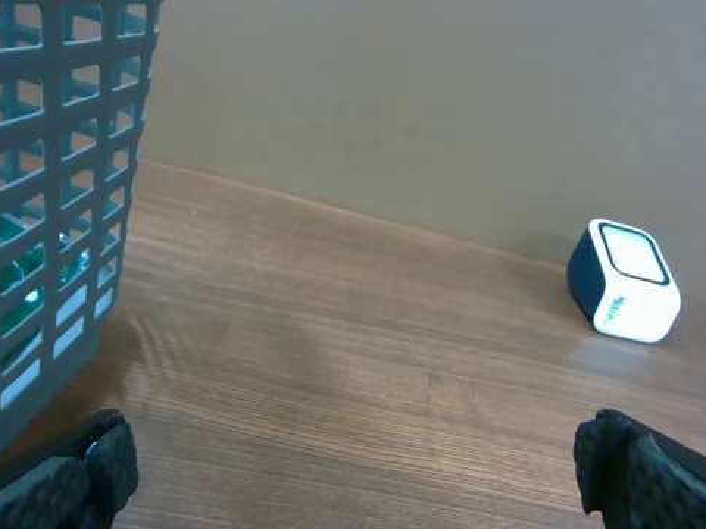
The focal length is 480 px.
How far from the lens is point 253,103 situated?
0.578 meters

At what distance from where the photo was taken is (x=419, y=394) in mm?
367

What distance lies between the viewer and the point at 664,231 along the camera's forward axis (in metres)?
0.613

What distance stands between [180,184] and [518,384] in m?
0.441

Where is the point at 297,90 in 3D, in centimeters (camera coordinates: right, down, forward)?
(-6.5, -20.6, 56.5)

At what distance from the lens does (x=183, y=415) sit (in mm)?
302

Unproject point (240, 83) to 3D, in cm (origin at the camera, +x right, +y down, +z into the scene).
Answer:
(-13.3, -21.5, 56.7)

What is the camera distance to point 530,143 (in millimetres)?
573

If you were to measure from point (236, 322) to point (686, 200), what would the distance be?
22.42 inches

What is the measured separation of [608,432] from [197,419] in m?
0.267

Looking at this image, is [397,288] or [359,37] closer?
[397,288]

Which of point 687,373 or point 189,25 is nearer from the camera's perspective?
point 687,373

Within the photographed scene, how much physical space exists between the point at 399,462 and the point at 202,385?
14.2 centimetres

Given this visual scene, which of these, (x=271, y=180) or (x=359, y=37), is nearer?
(x=359, y=37)

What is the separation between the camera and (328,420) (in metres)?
0.324

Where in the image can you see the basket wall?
(24, 221)

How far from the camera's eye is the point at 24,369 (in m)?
0.241

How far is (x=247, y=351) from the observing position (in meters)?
0.365
